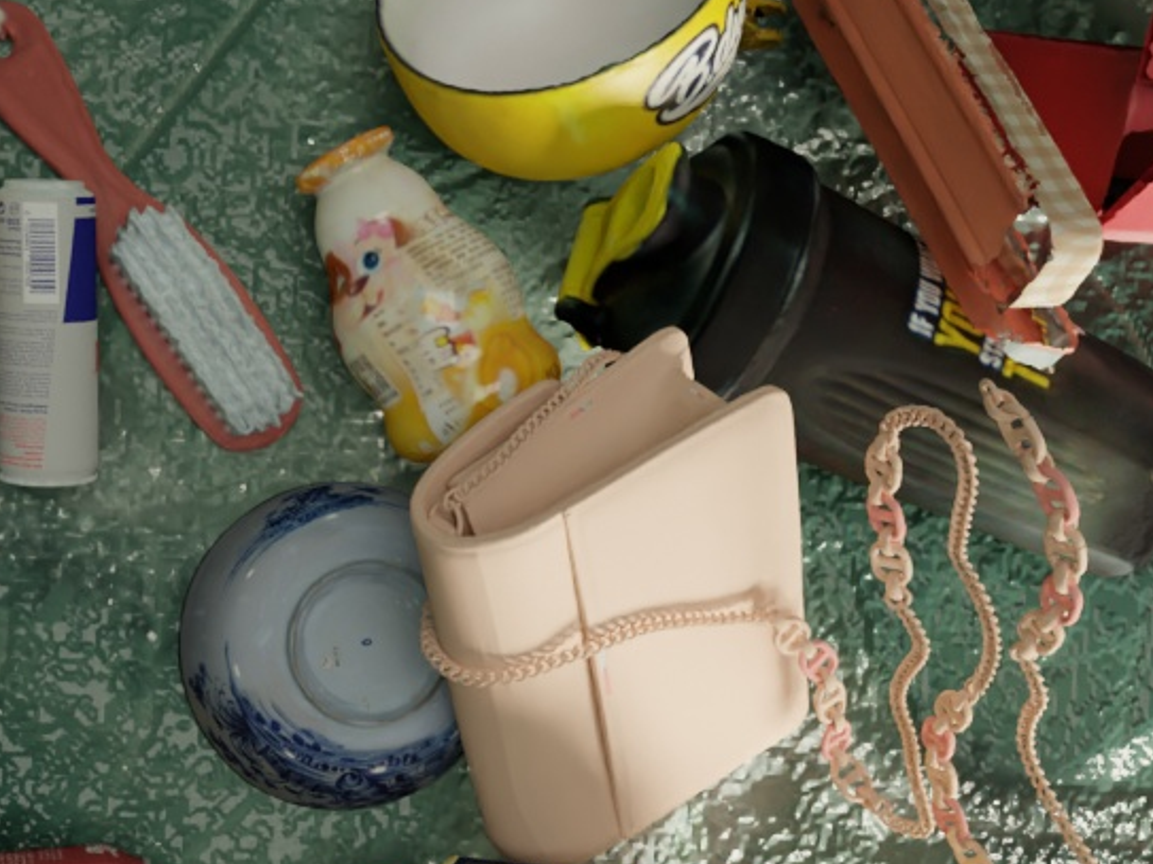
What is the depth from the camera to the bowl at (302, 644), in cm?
64.2
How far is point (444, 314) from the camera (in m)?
0.605
